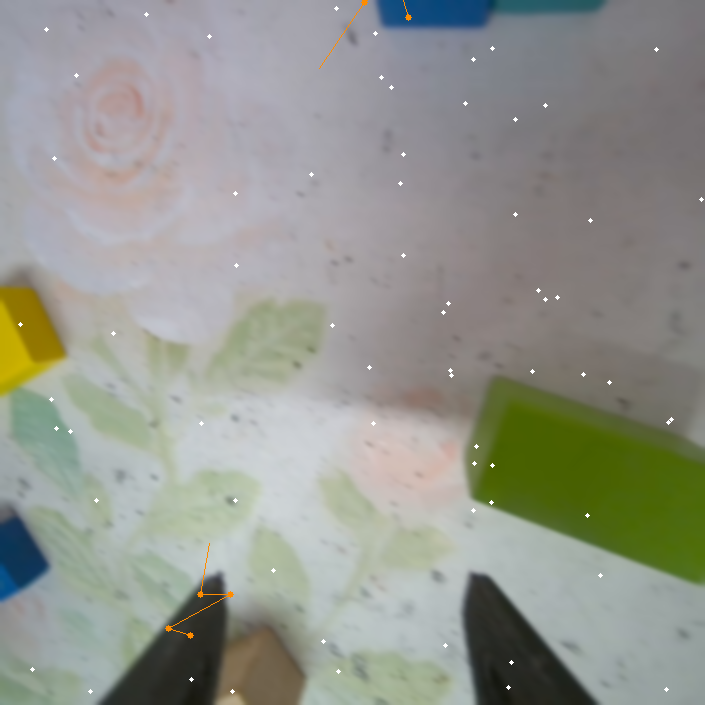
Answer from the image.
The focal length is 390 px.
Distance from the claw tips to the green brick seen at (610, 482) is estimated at 3 inches.
